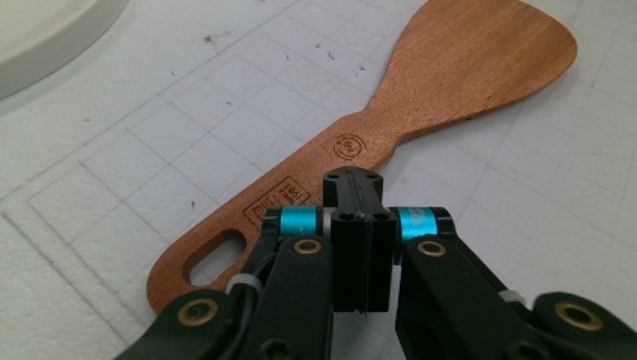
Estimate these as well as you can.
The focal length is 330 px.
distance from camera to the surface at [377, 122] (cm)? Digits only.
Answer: 13.0
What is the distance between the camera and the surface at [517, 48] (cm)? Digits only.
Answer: 16.0
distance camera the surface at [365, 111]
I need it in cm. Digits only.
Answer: 13.3
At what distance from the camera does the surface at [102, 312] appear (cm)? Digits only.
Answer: 9.3
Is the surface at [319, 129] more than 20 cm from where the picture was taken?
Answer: no
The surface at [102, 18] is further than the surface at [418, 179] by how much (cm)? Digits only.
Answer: 2.8
